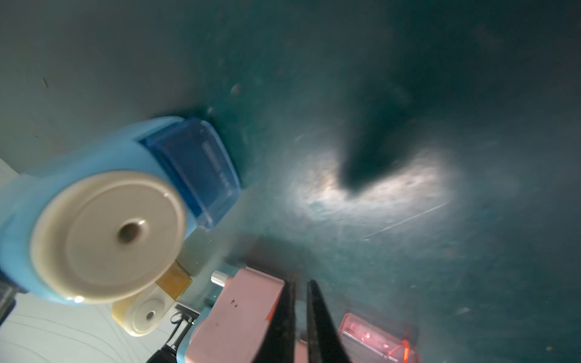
Find out if the tray at (194, 170) is farther than 20 centimetres from the camera
No
What's the depth of point (403, 224) in this frame? Give it in centimetres.
10
Out of point (142, 191) and point (358, 35), which is closer in?
point (358, 35)
Is the separation between point (146, 193) and the camera under 20 centimetres?
Yes
Which is at a greater distance from the camera, point (498, 299) or point (433, 128)?
point (498, 299)
Depth to point (418, 237), please. Give it in centimetres.
10
